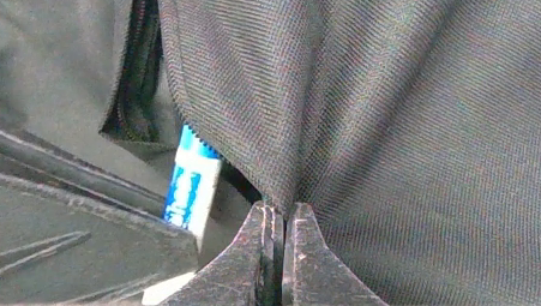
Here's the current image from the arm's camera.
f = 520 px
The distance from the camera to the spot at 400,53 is 15.6 centimeters.
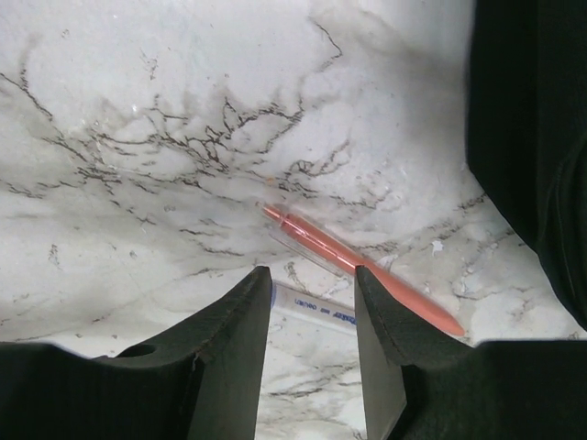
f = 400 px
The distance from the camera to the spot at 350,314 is 20.4 centimeters.
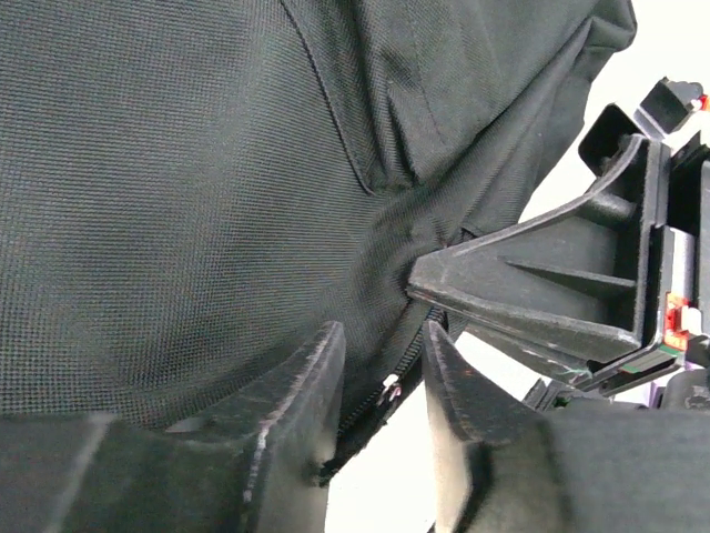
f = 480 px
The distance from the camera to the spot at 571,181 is 33.4 centimeters.
